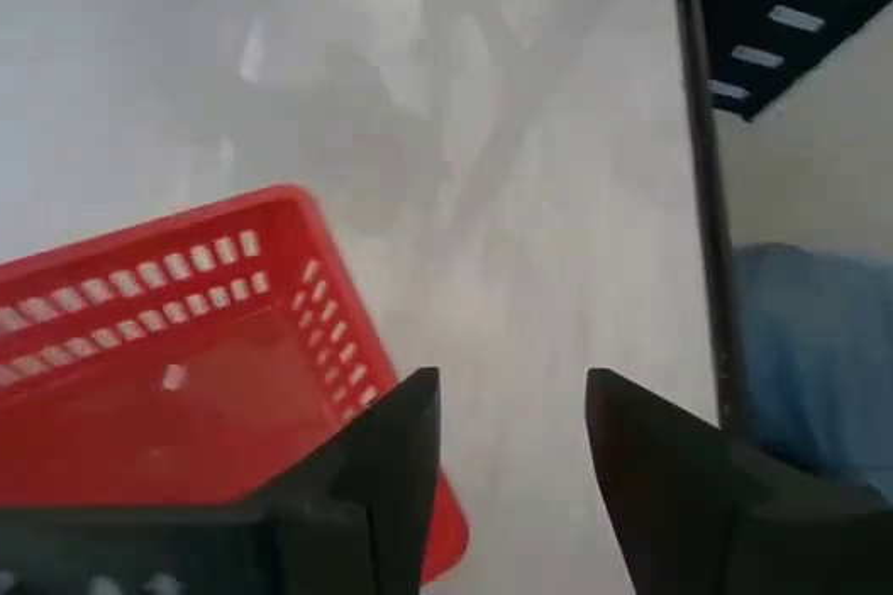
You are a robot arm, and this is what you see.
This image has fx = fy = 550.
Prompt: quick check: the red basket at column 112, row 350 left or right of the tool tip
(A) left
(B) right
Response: A

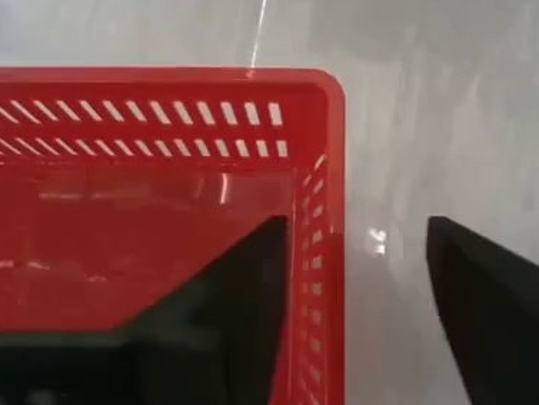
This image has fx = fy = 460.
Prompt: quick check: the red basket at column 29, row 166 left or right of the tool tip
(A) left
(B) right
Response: A

